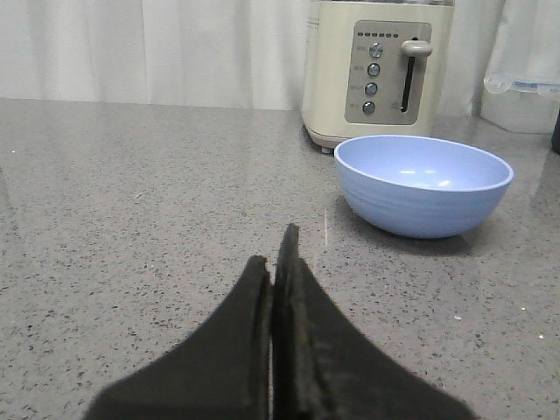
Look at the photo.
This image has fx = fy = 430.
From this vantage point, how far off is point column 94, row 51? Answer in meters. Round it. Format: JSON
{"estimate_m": 0.71}
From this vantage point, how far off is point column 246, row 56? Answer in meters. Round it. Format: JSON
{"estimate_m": 0.72}
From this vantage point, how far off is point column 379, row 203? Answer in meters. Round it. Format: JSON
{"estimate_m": 0.30}
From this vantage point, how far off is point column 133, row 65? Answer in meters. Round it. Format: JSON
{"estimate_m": 0.72}
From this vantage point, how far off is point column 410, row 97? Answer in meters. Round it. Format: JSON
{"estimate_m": 0.48}
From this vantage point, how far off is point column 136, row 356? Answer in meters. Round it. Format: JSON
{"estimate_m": 0.21}
